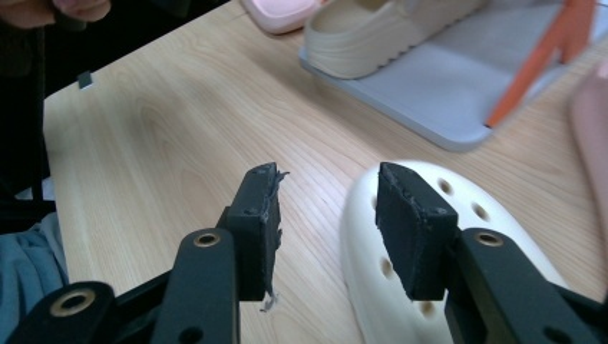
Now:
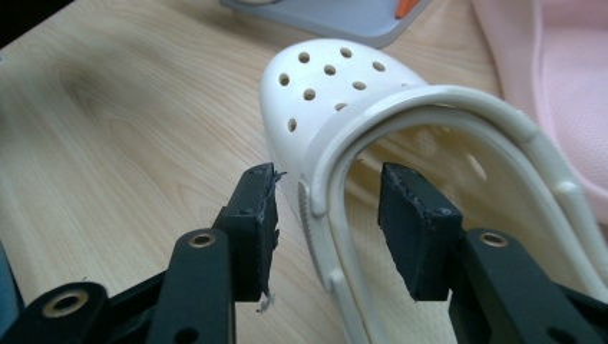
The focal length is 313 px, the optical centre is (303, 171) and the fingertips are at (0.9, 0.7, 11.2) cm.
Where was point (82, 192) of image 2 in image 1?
[147, 244]
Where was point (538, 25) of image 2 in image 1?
out of view
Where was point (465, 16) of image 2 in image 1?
[562, 134]
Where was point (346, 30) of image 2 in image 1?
[430, 128]
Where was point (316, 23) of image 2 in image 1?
[400, 113]
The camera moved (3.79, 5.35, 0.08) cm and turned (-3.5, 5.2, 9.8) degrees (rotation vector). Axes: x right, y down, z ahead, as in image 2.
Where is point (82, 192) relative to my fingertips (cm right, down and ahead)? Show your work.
In image 1: (147, 244)
Lens distortion: small
With the camera's turn undone = (147, 244) rotated by (3.5, -5.2, -9.8) degrees = (127, 256)
Disparity in y = 256 − 192 = 64 px
Pixels from centre = 256 − 171 = 85 px
Depth = (focal length × move down − pixels from centre × move ahead) / disparity = (313 × 5.35 − 85 × 0.08) / 64 = (1674.55 − 6.8) / 64 = 1667.75 / 64 = 26.1 cm
Right of the camera ≈ -18.6 cm
Down from the camera ≈ 1.8 cm
From the fingertips = (right, down, depth) − fingertips = (-18.6, 1.8, 26.1) − (0.9, 0.7, 11.2) = (-19.5, 1.1, 14.9) cm
Between the fingers? no
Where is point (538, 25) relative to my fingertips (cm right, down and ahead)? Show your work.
In image 1: out of view, so can't triangulate
Depth ≈ 18.4 cm
Right of the camera ≈ 14.0 cm
Down from the camera ≈ -8.7 cm
From the fingertips = (right, down, depth) − fingertips = (14.0, -8.7, 18.4) − (0.9, 0.7, 11.2) = (13.1, -9.4, 7.2) cm
Between the fingers? no
